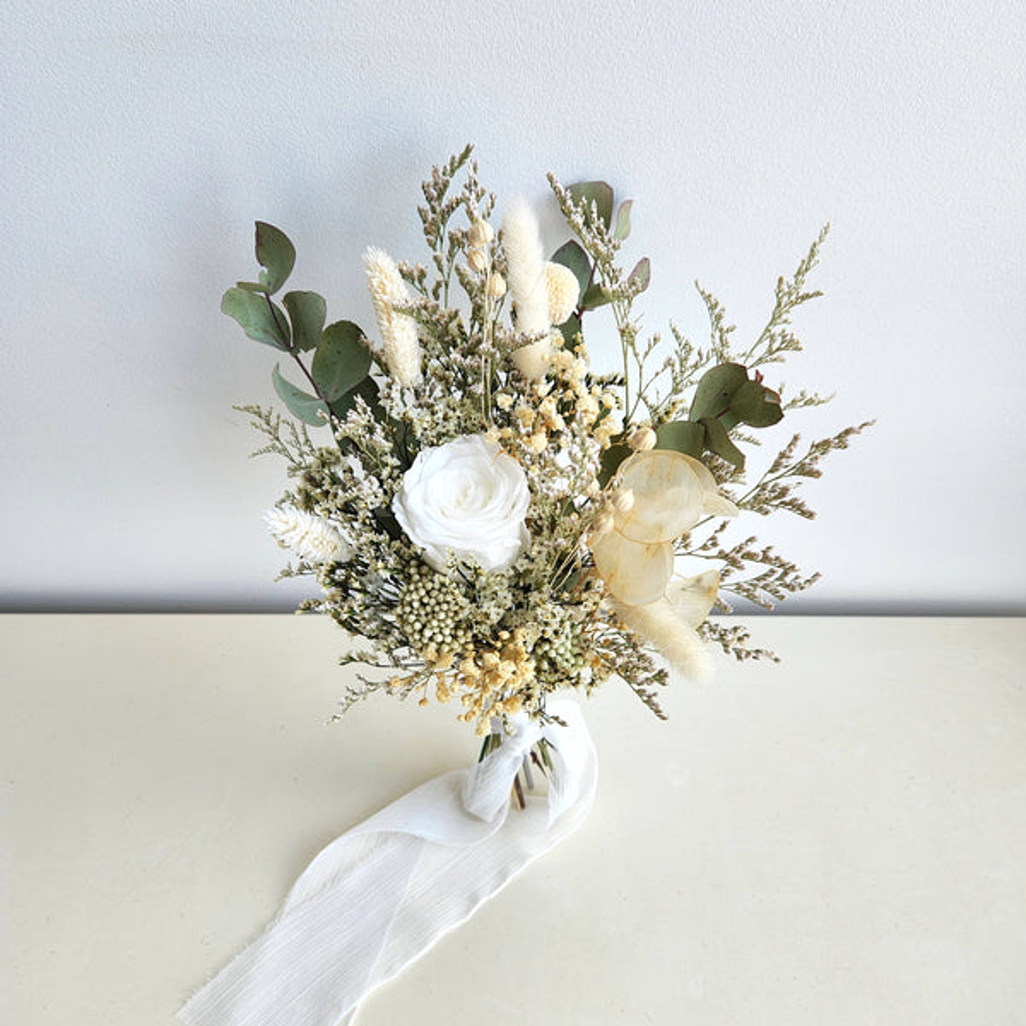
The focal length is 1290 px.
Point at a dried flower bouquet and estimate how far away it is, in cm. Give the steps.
Position in the image: (525, 460)
Edge pixels: (228, 296), (777, 599)
Apparent size = sqrt((777 - 228)^2 + (599 - 296)^2) = 627 px
Real size: about 25.0 cm
Depth = focal length * real size / apparent size = 1290 * 25.0 / 627 = 51.4 cm
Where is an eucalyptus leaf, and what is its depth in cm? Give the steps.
Position in the image: (341, 359)
Edge pixels: (330, 402), (349, 322)
Apparent size = sqrt((349 - 330)^2 + (402 - 322)^2) = 82 px
Real size: about 3.5 cm
Depth = focal length * real size / apparent size = 1290 * 3.5 / 82 = 55.1 cm
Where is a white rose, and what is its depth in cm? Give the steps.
Position in the image: (465, 503)
Edge pixels: (411, 467), (525, 544)
Apparent size = sqrt((525 - 411)^2 + (544 - 467)^2) = 138 px
Real size: about 5.2 cm
Depth = focal length * real size / apparent size = 1290 * 5.2 / 138 = 48.6 cm
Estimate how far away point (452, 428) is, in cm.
50.8
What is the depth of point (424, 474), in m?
0.494
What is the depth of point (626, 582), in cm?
50.3
